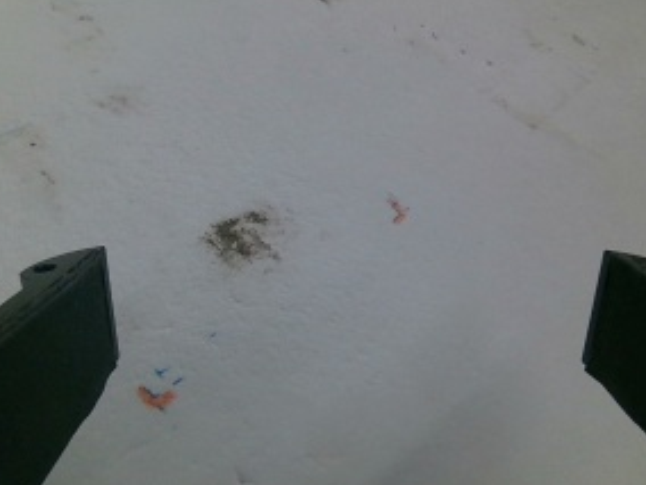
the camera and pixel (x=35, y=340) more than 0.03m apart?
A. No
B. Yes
B. Yes
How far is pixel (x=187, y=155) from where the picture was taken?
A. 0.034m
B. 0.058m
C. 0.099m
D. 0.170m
D. 0.170m
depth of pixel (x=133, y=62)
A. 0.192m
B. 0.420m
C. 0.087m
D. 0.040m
A. 0.192m
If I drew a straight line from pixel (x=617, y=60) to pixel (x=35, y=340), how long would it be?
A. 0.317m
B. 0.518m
A. 0.317m
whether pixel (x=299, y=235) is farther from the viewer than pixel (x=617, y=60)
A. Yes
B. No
B. No
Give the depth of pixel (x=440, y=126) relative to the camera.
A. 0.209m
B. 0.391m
A. 0.209m
